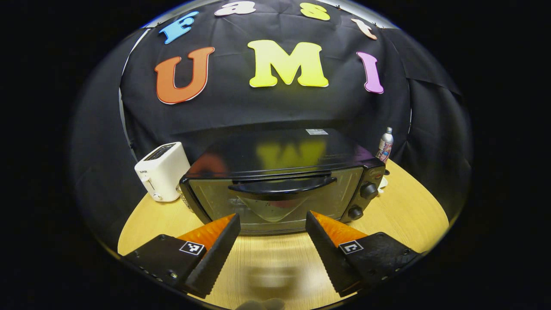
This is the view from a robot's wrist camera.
The camera sees the spot at <201, 213> at a depth of 19.1 cm.
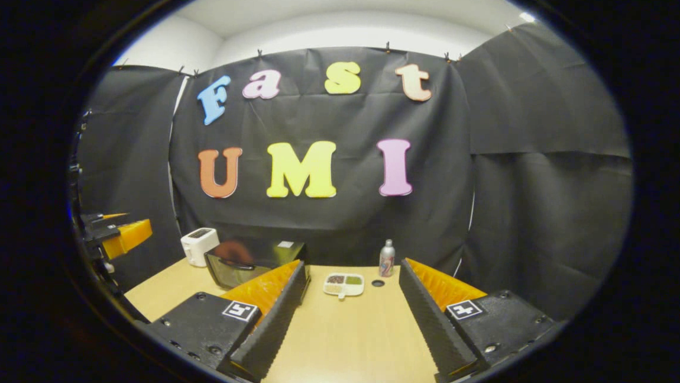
The camera sees the spot at <248, 114> at a depth of 88.8 cm.
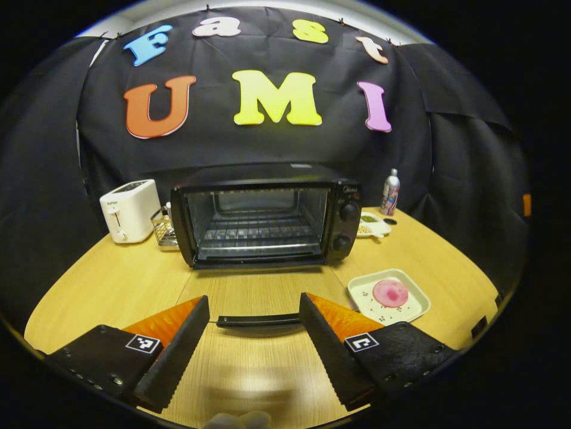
The camera sees the spot at <184, 339> at a depth of 7.4 cm.
